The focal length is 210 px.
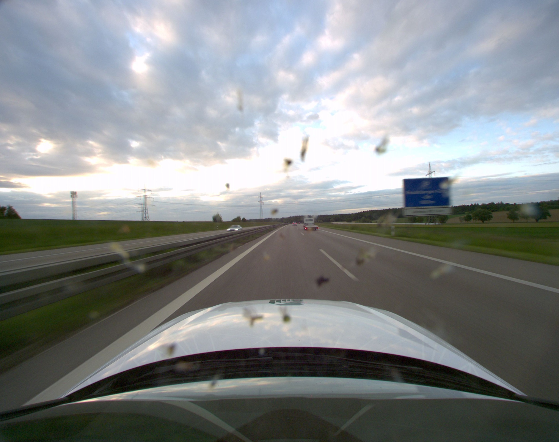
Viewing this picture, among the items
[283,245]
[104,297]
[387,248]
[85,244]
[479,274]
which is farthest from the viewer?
[85,244]

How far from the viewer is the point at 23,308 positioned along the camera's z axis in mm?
2723

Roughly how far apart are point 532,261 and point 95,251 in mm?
23795

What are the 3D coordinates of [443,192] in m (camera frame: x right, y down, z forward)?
(13.67, -2.28, 17.90)

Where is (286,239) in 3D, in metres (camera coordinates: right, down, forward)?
(0.26, 1.68, 17.74)

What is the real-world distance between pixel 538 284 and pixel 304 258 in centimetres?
638

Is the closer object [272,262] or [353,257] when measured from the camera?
[272,262]

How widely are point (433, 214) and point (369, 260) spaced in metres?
13.8

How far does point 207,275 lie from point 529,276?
8.71 metres

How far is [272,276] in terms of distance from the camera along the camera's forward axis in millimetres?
5925

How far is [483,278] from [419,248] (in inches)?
242

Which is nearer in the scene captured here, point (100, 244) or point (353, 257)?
point (353, 257)

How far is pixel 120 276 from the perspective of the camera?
435 centimetres

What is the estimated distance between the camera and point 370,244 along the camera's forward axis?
13.2m

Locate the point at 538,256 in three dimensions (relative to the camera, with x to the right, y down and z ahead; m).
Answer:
(9.26, 1.33, 7.58)

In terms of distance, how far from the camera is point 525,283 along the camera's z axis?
16.1ft

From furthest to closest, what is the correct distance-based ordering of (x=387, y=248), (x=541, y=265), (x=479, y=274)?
1. (x=387, y=248)
2. (x=541, y=265)
3. (x=479, y=274)

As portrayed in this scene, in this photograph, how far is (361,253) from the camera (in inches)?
391

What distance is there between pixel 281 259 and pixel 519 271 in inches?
287

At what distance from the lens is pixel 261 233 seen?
26.9m

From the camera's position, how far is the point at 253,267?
7141 millimetres

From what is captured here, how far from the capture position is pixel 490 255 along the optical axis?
874 cm

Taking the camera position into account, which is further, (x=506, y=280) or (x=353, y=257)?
(x=353, y=257)
